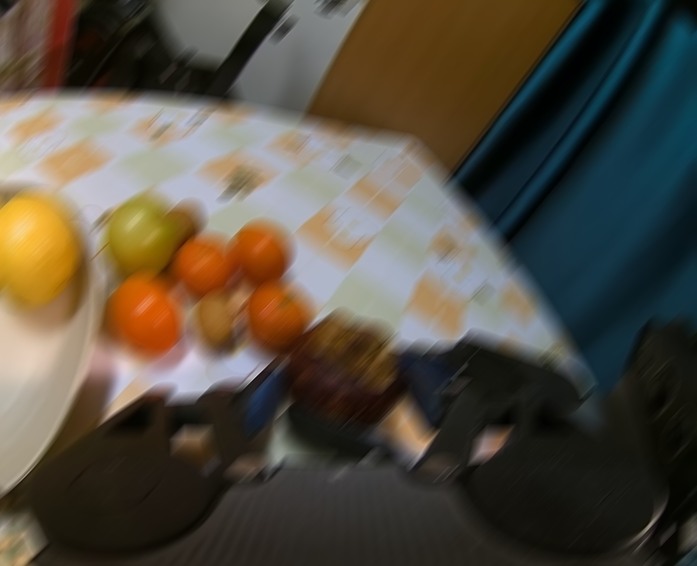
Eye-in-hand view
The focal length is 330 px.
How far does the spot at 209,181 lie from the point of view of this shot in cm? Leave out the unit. 25.2
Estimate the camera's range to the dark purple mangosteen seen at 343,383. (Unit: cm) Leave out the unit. 12.7
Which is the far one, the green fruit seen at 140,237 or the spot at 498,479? green fruit seen at 140,237
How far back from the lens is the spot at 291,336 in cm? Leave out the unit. 17.1
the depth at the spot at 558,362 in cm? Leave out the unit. 33.4
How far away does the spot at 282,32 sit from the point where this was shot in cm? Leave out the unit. 65.9
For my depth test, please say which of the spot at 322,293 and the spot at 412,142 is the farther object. spot at 412,142
